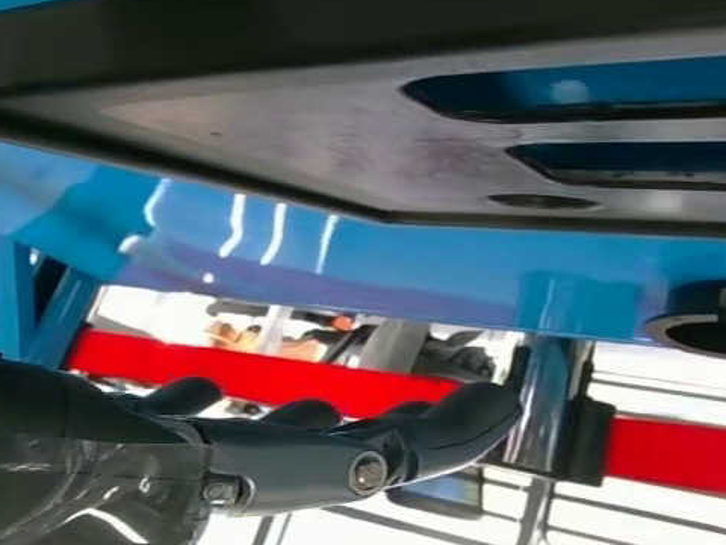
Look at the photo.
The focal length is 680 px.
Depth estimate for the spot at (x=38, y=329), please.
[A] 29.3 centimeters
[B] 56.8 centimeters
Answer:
B
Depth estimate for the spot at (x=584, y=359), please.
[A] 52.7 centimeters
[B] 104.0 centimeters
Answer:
A
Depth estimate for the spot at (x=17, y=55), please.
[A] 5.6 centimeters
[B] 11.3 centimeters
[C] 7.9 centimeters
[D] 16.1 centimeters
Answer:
B
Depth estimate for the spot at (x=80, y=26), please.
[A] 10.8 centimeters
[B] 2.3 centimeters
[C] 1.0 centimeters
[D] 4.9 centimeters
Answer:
A
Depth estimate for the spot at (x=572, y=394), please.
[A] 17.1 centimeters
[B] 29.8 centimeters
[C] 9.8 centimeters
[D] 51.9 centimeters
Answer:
D
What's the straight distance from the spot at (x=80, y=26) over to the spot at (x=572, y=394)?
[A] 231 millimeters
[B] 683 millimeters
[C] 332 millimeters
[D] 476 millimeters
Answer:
D
